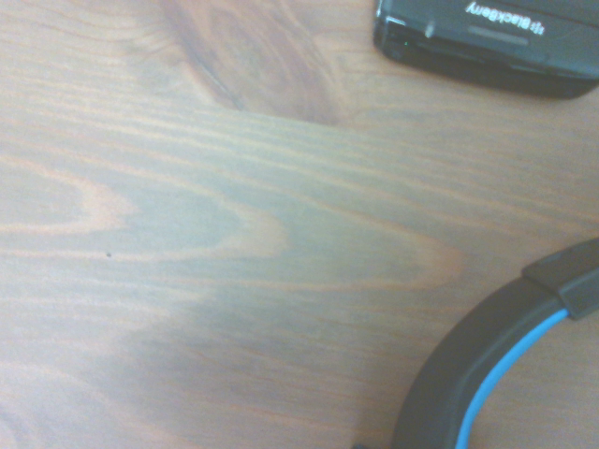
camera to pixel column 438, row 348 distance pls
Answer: Around 0.131 m.
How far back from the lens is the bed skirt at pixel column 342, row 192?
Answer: I can't spot any bed skirt.
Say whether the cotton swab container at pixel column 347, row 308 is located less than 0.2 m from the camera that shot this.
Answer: I can't tell, because I don't see any cotton swab container.
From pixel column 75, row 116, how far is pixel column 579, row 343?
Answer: Around 0.140 m.
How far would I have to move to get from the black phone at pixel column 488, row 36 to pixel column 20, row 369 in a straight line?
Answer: Around 0.138 m.
